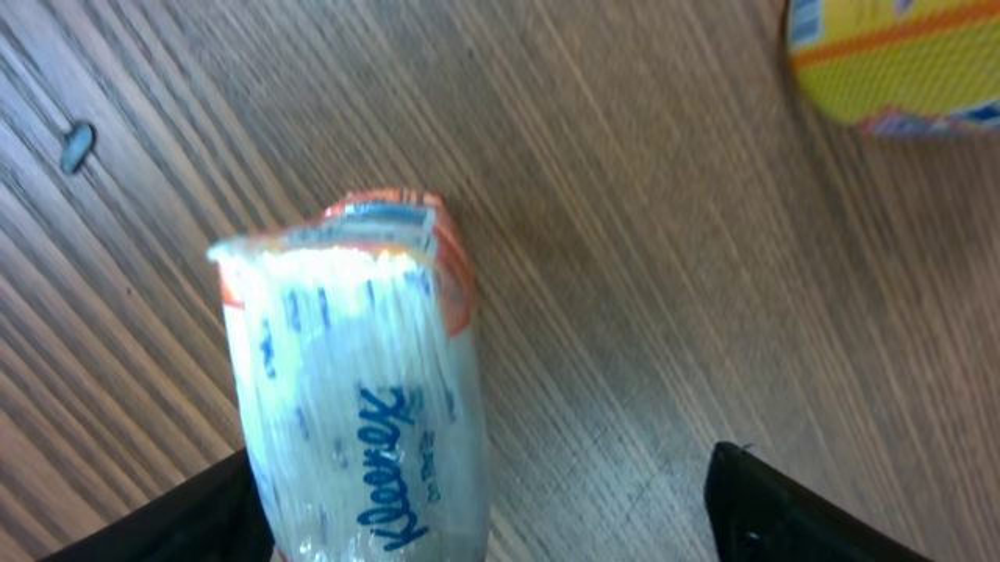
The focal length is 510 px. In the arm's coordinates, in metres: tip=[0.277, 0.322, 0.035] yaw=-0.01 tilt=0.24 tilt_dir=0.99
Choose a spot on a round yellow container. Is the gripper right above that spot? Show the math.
Round yellow container: pixel (894, 56)
Where the gripper would land: (474, 369)
Gap right in the image ≈ 0.078 m
Gap up in the image ≈ 0.076 m
Image right, in the arm's axes = (cos(yaw), sin(yaw)) = (cos(-0.01), sin(-0.01)) = (1.000, -0.010)
Image up, in the arm's axes = (-sin(yaw), cos(yaw)) = (0.010, 1.000)
Move = gap right × image right + gap up × image up = 0.078 × (1.000, -0.010) + 0.076 × (0.010, 1.000) = (0.079, 0.075) m
Goal = tip + move = (0.277, 0.322) + (0.079, 0.075) = (0.356, 0.397) m
Length of the move = √(0.079² + 0.075²) = 0.109 m
Lined up (within 0.02 m)? 0.109 ≥ 0.02, so no
